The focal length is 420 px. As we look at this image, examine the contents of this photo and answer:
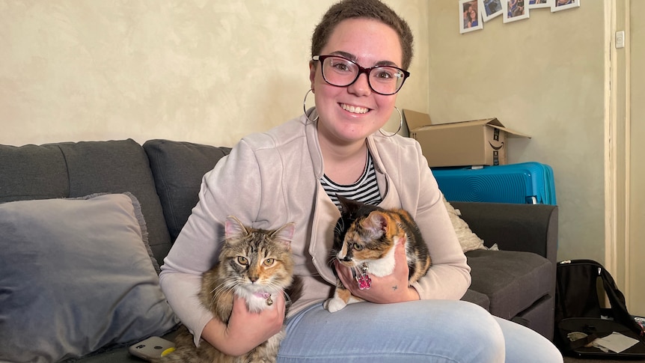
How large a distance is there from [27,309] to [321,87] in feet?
3.02

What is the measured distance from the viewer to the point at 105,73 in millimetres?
1720

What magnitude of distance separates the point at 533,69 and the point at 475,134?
0.79 m

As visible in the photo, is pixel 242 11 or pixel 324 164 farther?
pixel 242 11

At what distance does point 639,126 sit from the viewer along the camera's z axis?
2982 millimetres

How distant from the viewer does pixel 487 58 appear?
3430mm

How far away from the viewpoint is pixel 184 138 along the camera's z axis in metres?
2.04

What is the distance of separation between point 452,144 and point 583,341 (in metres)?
1.45

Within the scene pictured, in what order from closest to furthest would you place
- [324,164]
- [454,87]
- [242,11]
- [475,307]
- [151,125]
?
[475,307] < [324,164] < [151,125] < [242,11] < [454,87]

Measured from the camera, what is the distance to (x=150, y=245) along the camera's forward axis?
5.02 ft

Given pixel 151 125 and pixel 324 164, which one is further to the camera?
pixel 151 125

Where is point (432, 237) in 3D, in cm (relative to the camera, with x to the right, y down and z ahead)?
(34, 17, 129)

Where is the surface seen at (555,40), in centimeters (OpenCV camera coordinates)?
(171, -103, 311)

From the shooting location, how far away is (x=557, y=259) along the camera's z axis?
10.4ft

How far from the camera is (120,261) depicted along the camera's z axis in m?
1.23

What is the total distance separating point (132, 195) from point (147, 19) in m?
0.85

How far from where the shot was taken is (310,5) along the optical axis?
2.68 meters

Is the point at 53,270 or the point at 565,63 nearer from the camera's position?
the point at 53,270

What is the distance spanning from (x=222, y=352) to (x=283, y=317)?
159 mm

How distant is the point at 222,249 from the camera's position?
1.04 metres

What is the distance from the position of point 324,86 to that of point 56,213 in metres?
0.82

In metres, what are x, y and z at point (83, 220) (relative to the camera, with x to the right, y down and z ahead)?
(-0.69, 0.11, 1.21)

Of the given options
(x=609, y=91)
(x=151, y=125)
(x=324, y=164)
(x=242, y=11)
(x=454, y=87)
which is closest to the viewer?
(x=324, y=164)
